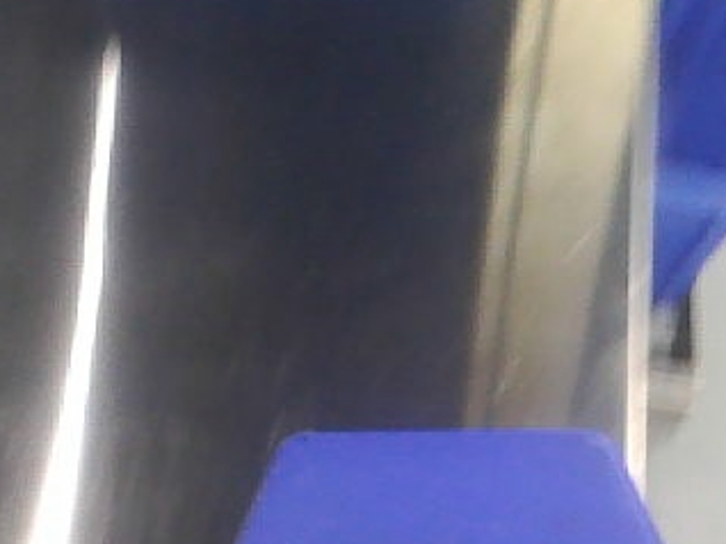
please estimate depth for the surface at (612, 433)
(A) 19.9 centimeters
(B) 12.9 centimeters
(C) 30.6 centimeters
Answer: (C) 30.6 centimeters
how much deeper in the frame is the surface at (603, 170) than the surface at (197, 376)
(A) 8.7 centimeters
(B) 2.7 centimeters
(C) 1.5 centimeters
(D) 4.8 centimeters
Answer: (D) 4.8 centimeters
depth from camera for the surface at (428, 179)
(A) 19.0 centimeters
(B) 36.8 centimeters
(C) 71.4 centimeters
Answer: (B) 36.8 centimeters
Compute the depth of the surface at (425, 467) in camera coordinates.
(A) 19.6 centimeters
(B) 11.2 centimeters
(C) 6.4 centimeters
(D) 34.2 centimeters
Answer: (B) 11.2 centimeters
how far apart the surface at (612, 433) and the surface at (425, 467)
(A) 11.9 centimeters
(B) 20.5 centimeters
Answer: (B) 20.5 centimeters
I'd like to know the distance between the surface at (197, 376) and the surface at (603, 170).
(A) 23.7 centimeters
(B) 9.3 centimeters
(C) 5.9 centimeters
(D) 14.9 centimeters
Answer: (D) 14.9 centimeters
How far is the surface at (206, 414) from where the picture was taken?
(A) 31.5 centimeters
(B) 64.3 centimeters
Answer: (A) 31.5 centimeters
Less than 10 centimeters between the lens and the surface at (439, 218)?
(A) Yes
(B) No
Answer: (B) No
